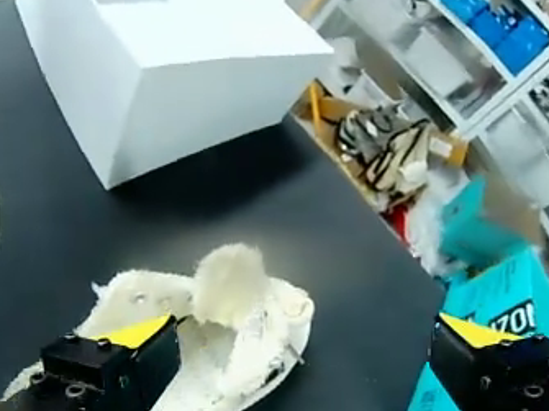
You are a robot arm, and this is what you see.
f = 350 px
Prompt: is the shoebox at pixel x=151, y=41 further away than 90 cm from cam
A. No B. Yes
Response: A

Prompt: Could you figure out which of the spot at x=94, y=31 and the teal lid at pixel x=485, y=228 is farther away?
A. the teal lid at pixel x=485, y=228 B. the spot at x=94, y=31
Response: A

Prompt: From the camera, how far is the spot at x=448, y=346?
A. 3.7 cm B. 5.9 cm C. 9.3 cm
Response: C

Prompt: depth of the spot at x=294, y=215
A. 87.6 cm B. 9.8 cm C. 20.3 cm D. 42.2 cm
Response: D

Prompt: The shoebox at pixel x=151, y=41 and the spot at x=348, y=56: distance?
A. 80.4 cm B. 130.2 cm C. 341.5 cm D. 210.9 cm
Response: D

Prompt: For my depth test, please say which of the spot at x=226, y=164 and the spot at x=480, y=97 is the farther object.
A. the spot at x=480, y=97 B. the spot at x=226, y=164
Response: A

